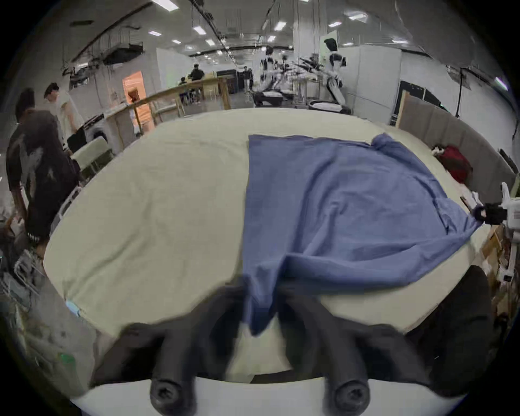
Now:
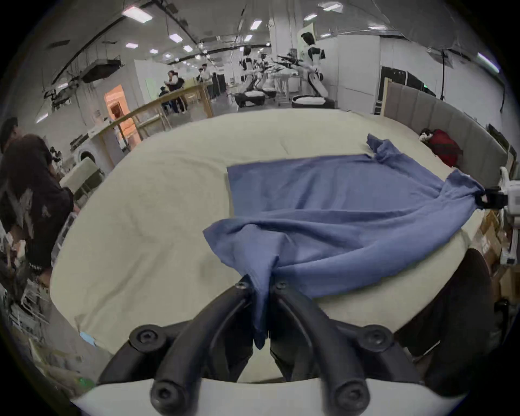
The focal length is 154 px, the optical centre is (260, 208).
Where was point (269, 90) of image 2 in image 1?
[287, 92]
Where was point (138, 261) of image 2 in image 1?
[138, 230]
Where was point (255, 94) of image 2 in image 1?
[273, 95]
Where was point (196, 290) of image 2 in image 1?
[196, 263]
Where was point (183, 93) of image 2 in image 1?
[202, 84]
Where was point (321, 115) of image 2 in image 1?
[337, 119]
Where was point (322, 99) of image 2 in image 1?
[339, 106]
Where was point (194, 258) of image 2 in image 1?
[199, 230]
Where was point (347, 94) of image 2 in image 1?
[364, 104]
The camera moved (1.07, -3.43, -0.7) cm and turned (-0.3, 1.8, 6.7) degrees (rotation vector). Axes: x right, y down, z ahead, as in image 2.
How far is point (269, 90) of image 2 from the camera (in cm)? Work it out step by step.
In image 1: (287, 92)
Lens distortion: too large to triangulate
Depth: about 360.0 cm
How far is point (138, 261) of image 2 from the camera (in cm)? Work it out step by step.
In image 1: (138, 230)
Lens distortion: too large to triangulate
Depth: about 20.4 cm
